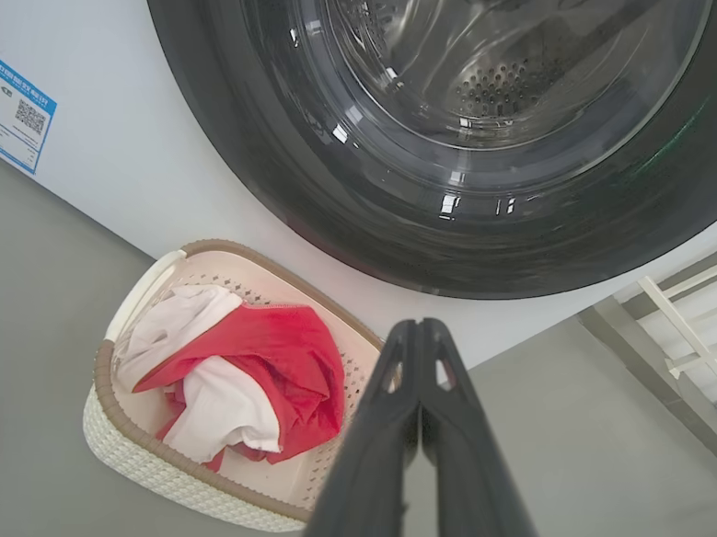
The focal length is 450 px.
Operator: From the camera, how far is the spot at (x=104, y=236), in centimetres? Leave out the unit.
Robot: 54.1
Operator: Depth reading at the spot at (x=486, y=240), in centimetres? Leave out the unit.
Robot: 43.6
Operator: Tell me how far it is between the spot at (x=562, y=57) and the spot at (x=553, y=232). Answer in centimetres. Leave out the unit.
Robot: 15.4
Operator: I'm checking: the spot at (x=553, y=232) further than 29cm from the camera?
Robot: yes
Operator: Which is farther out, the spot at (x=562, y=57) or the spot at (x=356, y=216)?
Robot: spot at (x=356, y=216)
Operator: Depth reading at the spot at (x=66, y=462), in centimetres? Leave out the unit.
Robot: 41.3
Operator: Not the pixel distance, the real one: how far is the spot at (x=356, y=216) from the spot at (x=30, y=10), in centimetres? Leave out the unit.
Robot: 31.9
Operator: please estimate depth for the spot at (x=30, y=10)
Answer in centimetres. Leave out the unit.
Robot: 39.6
